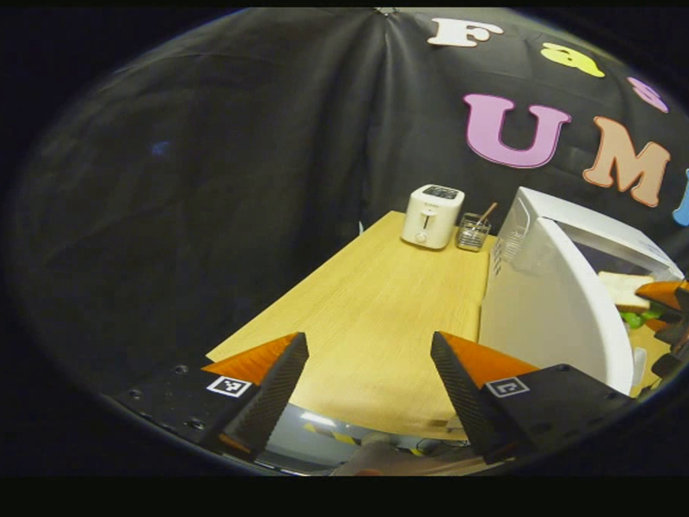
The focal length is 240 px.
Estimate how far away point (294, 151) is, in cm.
49.3
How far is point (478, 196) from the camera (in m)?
0.707
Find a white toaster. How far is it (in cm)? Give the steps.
Pixel: (431, 210)
Opposite edges: (407, 208), (456, 222)
Size in pixels = √((456 − 407)² + (222 − 208)²) = 51 px
True size ≈ 12.7 cm
Distance from the camera = focal length × true size / size in pixels = 240 × 12.7 / 51 = 59.8 cm
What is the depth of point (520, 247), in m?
0.336
